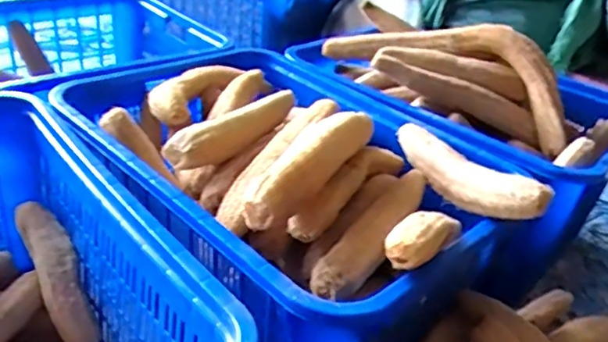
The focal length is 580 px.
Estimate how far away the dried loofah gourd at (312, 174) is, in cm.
90.2
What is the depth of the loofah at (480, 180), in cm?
99.4
